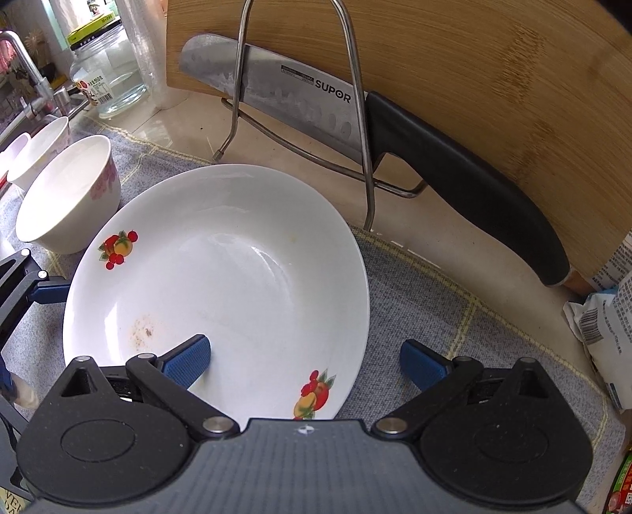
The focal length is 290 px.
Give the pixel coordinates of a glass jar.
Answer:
(107,79)

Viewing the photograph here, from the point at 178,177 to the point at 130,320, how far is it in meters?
0.10

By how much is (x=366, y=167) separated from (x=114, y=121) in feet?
1.18

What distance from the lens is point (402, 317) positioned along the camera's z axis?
16.1cm

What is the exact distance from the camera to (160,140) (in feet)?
0.85

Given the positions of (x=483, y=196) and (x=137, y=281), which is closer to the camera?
(x=483, y=196)

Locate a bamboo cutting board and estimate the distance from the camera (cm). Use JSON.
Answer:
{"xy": [494, 71], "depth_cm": 8.9}

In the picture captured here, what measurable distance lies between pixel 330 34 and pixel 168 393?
0.17 metres

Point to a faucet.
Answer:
(31, 64)

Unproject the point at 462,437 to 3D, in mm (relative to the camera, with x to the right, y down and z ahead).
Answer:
(32, 35, 47)

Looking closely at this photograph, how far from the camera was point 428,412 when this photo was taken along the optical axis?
0.06 metres

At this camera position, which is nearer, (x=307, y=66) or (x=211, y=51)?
(x=307, y=66)

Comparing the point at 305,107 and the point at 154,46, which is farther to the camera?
the point at 154,46

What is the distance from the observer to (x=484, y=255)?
175mm

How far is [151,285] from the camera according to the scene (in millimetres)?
174

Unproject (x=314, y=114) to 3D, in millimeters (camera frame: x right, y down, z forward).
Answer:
(5, -89, 151)

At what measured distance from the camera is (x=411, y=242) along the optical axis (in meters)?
0.18

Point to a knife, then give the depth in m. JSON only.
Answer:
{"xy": [395, 131], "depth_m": 0.123}

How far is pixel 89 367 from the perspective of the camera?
71 millimetres

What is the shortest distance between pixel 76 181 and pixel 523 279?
360 mm

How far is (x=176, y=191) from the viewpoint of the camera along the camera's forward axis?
0.18m
